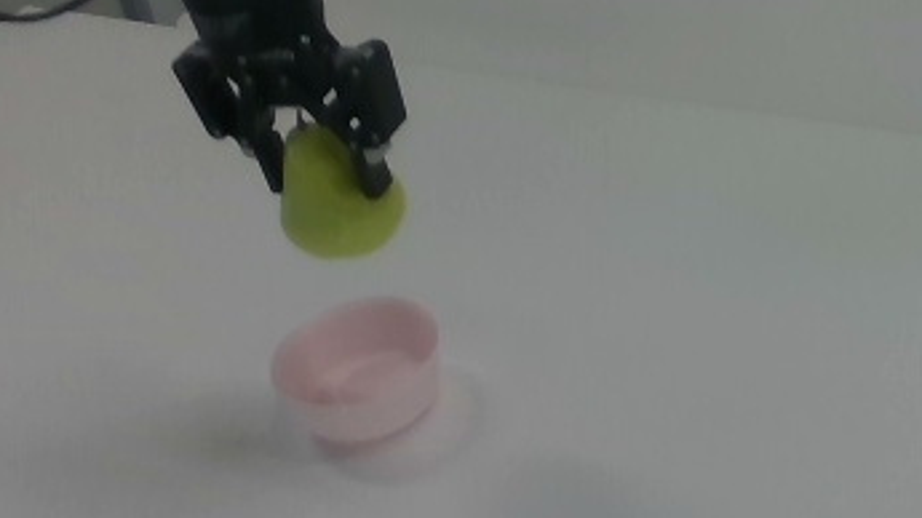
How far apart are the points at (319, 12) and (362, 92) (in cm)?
5.4
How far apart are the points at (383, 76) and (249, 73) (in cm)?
8.1
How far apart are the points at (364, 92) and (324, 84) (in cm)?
3.0
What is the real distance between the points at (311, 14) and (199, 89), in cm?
10.7
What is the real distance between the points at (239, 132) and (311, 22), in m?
0.109
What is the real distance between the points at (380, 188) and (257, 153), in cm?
8.4
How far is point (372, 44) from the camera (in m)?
0.957
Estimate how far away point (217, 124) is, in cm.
101.8
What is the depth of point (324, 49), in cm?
96.2
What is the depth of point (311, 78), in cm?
96.6
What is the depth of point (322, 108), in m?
0.970
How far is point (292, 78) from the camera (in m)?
0.962
